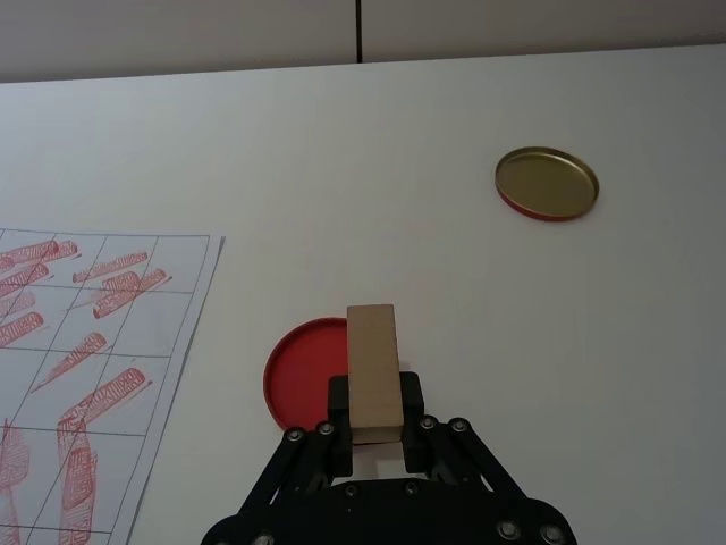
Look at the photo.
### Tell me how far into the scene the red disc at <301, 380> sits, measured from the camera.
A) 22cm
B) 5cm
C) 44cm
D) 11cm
A

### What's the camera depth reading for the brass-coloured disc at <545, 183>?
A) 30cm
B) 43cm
A

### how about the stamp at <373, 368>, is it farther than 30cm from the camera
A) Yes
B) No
B

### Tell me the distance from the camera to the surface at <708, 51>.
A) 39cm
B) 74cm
A

